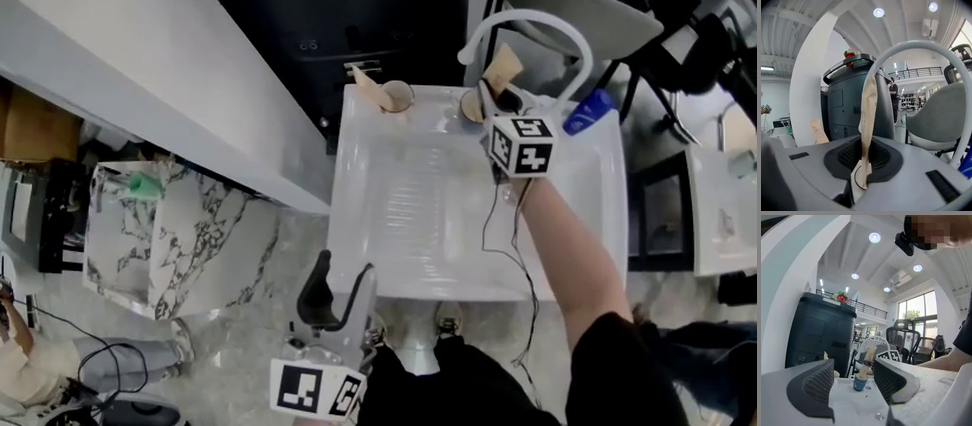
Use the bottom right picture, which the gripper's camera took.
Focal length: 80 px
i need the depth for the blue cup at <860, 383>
0.38 m
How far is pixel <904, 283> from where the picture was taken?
5.43 m
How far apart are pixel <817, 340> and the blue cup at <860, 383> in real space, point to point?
0.40 m
